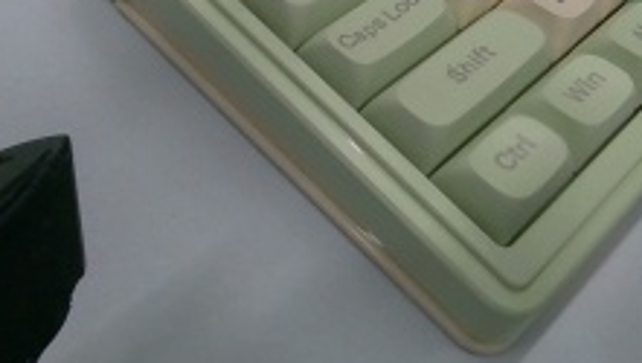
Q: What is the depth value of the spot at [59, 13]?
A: 15.8 centimeters
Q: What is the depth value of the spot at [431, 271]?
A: 11.7 centimeters
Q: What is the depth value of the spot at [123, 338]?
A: 12.1 centimeters
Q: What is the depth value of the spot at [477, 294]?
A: 11.1 centimeters
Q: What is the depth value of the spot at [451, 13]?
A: 13.4 centimeters
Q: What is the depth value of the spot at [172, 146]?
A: 14.2 centimeters
